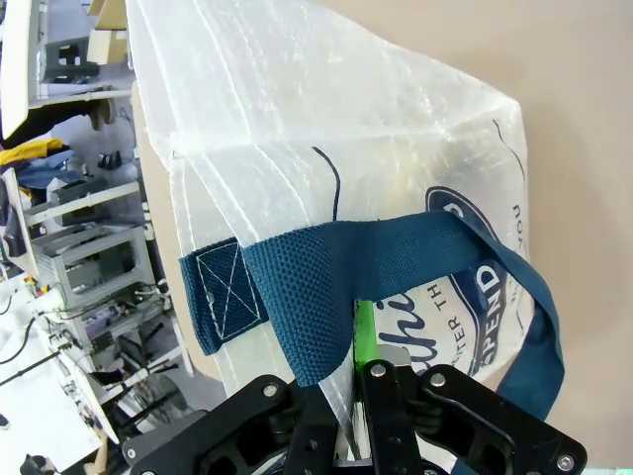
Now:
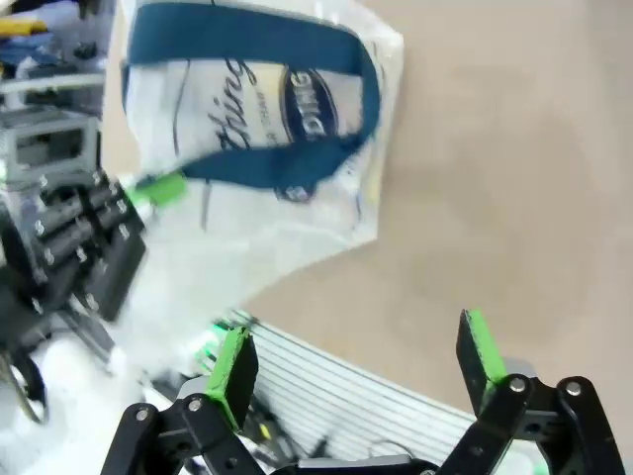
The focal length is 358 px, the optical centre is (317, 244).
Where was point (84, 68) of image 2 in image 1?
[114, 179]
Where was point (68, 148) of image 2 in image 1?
[120, 263]
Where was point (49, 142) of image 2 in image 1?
[99, 259]
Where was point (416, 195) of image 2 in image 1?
[565, 286]
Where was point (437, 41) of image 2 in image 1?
[553, 104]
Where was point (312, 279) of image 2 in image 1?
hidden
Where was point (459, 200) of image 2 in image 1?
[608, 279]
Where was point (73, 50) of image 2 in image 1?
[97, 163]
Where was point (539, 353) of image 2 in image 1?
out of view
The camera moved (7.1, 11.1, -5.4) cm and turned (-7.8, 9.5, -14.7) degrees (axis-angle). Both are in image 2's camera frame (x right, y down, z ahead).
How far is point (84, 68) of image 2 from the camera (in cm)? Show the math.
Match in image 1: (114, 179)
Lens distortion: too large to triangulate
Estimated depth ≈ 214.9 cm
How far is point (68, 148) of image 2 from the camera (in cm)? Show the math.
Match in image 1: (120, 263)
Lens distortion: too large to triangulate
Estimated depth ≈ 206.3 cm
